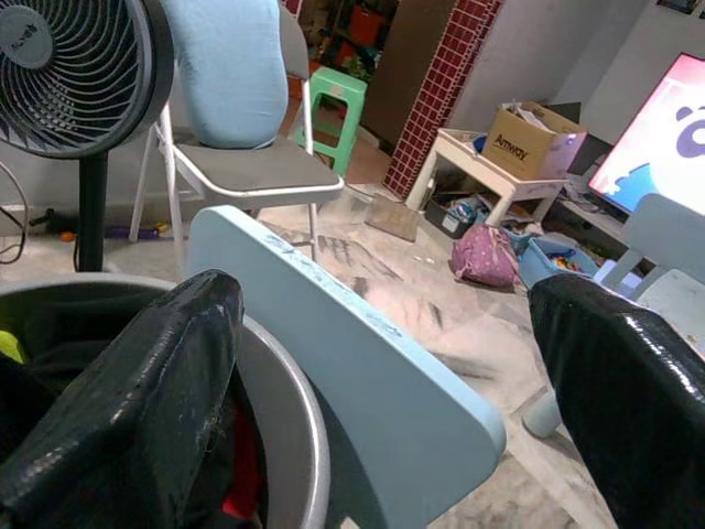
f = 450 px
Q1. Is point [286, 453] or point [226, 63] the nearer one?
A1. Point [286, 453] sits closer.

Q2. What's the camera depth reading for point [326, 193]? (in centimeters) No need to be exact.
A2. Close to 113cm.

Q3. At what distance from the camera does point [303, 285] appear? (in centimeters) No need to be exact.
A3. Estimated at 42cm.

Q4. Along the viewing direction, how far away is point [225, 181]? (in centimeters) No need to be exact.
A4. 99cm, roughly.

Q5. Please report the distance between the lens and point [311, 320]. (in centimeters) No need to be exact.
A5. Roughly 42cm.

